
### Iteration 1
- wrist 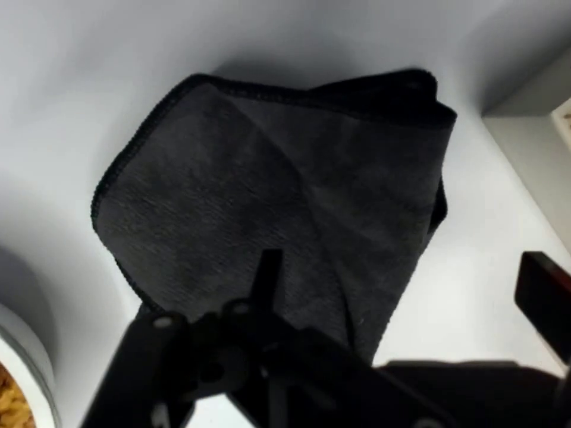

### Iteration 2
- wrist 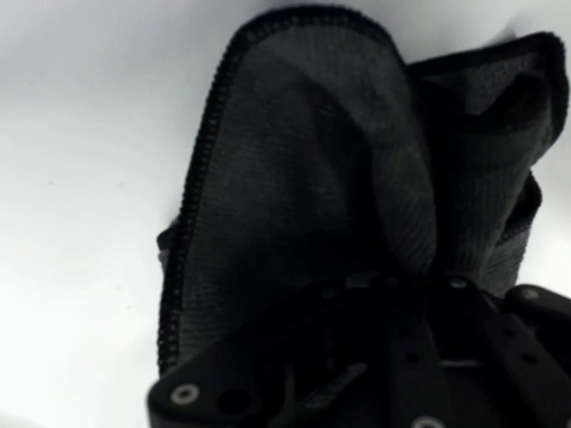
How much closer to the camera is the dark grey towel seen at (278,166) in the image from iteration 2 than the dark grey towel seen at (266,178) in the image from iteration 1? 6.6 centimetres
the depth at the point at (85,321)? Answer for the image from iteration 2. 17.9 centimetres
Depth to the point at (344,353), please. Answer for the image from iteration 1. 9.0 centimetres
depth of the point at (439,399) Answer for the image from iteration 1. 8.0 centimetres
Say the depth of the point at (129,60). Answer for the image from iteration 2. 16.0 centimetres
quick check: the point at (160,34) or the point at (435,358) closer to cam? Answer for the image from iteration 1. The point at (160,34)
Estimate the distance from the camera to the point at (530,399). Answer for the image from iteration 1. 8.3 centimetres
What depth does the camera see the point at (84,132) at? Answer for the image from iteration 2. 16.4 centimetres
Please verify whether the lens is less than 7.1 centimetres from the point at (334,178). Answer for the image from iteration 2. No
